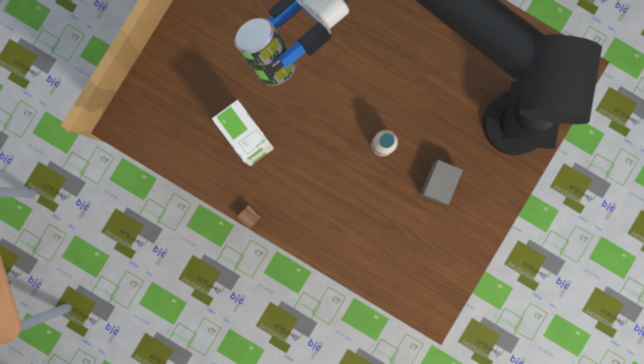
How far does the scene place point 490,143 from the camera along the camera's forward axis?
1775 mm

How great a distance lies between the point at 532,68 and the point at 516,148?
1.743 feet

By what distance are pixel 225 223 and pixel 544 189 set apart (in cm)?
102.0

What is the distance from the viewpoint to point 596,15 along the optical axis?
2581mm

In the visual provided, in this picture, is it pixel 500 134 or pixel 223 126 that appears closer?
pixel 223 126

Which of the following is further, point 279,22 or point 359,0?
point 359,0

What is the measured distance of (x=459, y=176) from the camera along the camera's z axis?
1.709 m

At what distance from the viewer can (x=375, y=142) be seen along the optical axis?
1693mm

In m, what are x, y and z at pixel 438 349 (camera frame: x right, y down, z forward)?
(0.368, 0.532, 2.541)

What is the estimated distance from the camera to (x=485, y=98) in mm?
1784

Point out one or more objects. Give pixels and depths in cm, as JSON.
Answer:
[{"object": "bottle", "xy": [384, 142], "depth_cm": 166.3}, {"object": "block", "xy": [441, 182], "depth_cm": 170.8}]

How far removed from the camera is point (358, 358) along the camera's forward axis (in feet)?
8.330

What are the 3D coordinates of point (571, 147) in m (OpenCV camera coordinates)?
(0.796, -0.110, 2.565)

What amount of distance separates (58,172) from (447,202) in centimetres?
139.3

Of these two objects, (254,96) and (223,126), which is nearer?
(223,126)

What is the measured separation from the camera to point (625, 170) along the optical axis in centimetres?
256.4

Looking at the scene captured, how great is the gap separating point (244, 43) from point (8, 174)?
1470 millimetres

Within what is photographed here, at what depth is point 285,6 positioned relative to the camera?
144.6cm
